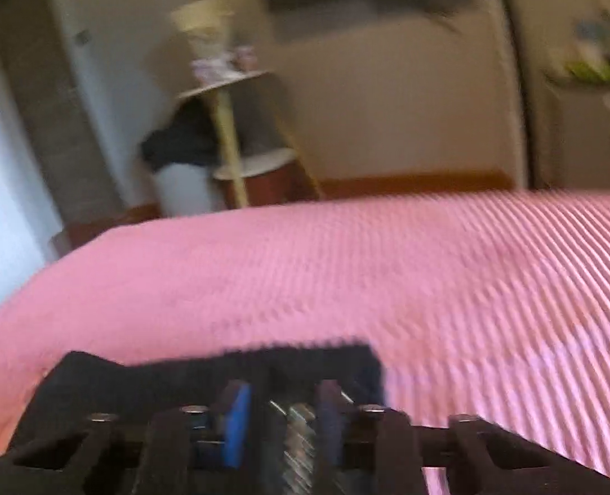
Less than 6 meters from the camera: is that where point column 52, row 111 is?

Yes.

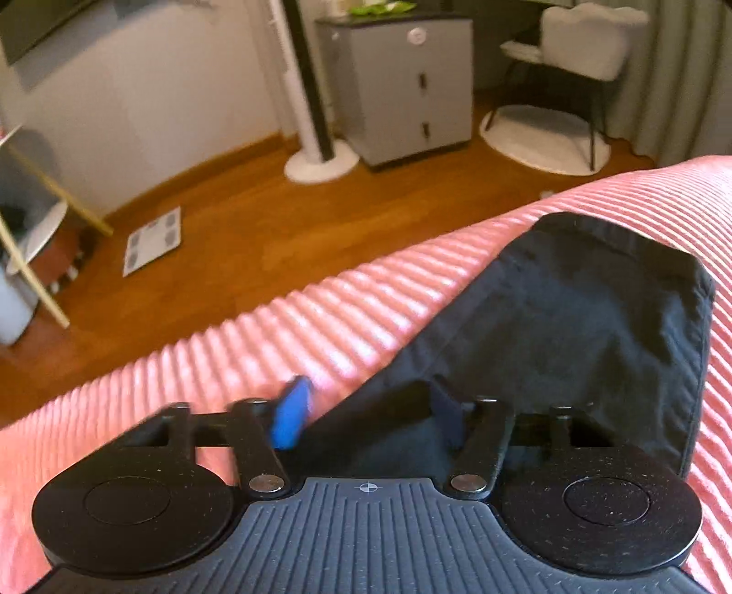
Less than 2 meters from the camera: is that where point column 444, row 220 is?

Yes.

